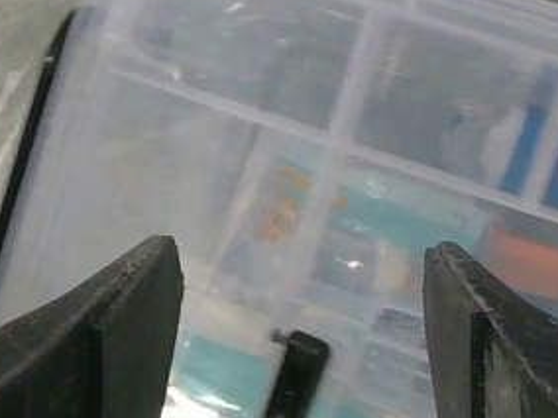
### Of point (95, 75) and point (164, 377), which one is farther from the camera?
point (95, 75)

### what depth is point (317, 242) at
around 168 mm

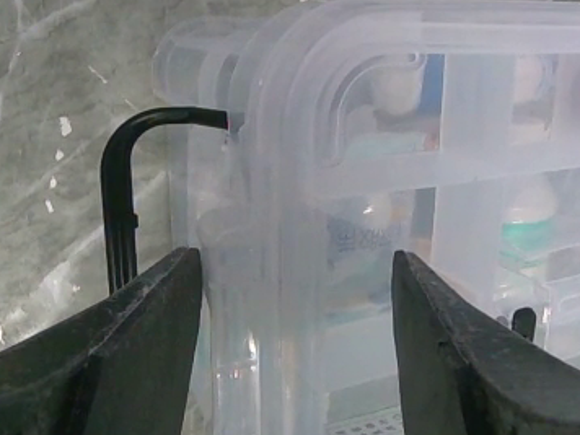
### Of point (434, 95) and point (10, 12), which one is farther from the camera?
point (10, 12)

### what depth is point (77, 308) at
around 258 mm

